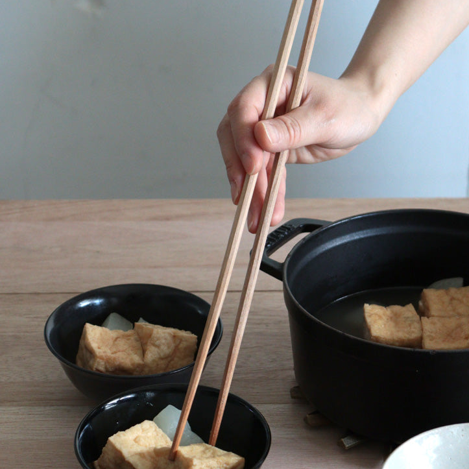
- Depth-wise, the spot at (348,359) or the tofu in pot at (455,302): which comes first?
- The spot at (348,359).
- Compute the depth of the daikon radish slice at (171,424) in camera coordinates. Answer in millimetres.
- 682 millimetres.
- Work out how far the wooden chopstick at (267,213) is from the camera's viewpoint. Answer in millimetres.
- 645 millimetres.
